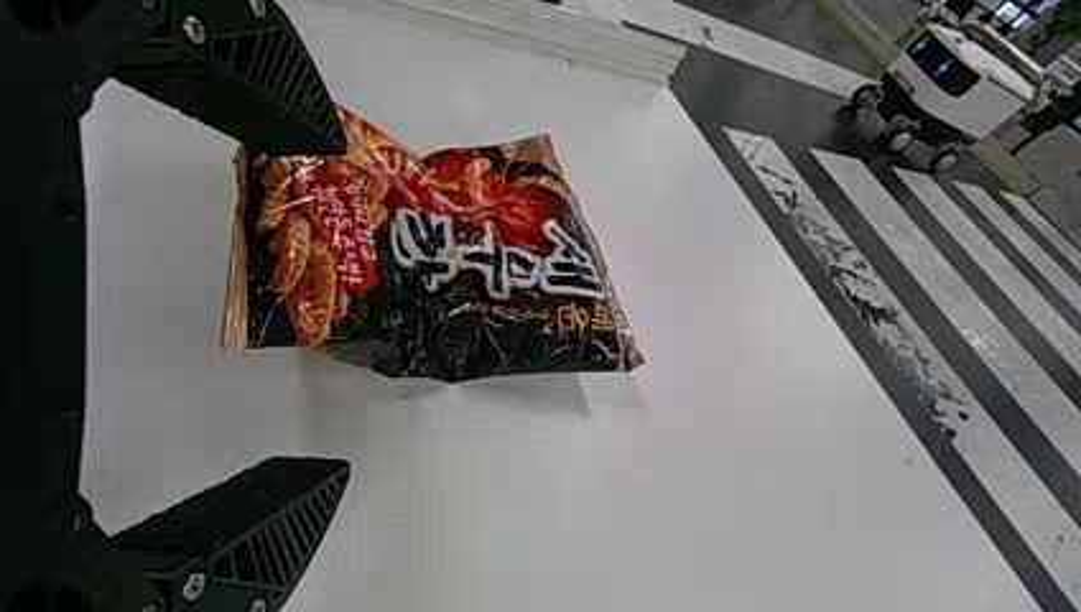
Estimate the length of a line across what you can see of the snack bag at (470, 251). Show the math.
Real size ≈ 17.0 cm
Edge pixels: (236, 232), (602, 263)
Size in the image = √((602 - 236)² + (263 - 232)²) = 367 px
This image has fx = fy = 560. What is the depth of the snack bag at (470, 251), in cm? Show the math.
Depth = focal length · real size / size in the image = 560 · 17.0 / 367 = 25.9 cm
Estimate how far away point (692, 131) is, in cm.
58.6
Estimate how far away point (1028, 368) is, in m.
2.598
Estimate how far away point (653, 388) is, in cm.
33.4
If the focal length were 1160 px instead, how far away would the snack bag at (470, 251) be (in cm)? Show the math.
Depth = focal length · real size / size in the image = 1160 · 17.0 / 367 = 53.7 cm
